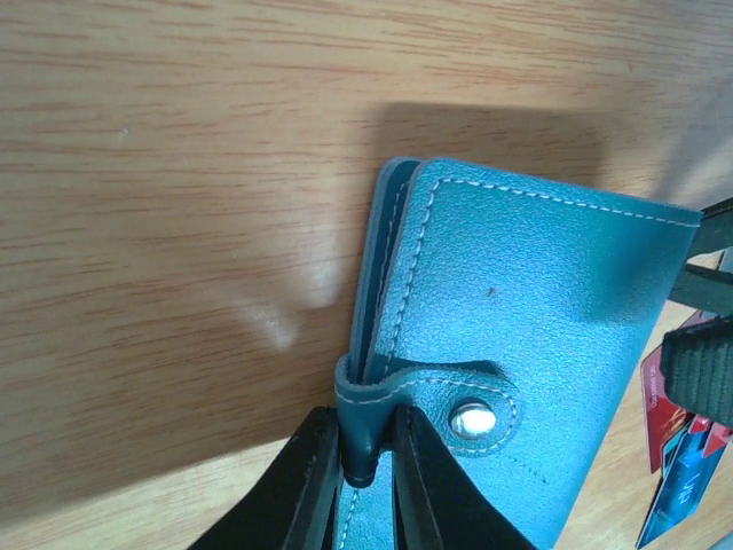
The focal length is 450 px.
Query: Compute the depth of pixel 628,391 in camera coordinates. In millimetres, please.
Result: 168
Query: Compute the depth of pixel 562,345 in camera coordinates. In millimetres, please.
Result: 98
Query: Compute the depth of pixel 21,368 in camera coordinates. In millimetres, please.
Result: 68
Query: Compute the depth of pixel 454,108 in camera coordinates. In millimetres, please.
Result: 88
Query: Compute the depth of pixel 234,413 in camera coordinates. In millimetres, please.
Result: 90
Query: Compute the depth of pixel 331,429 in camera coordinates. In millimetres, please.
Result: 83
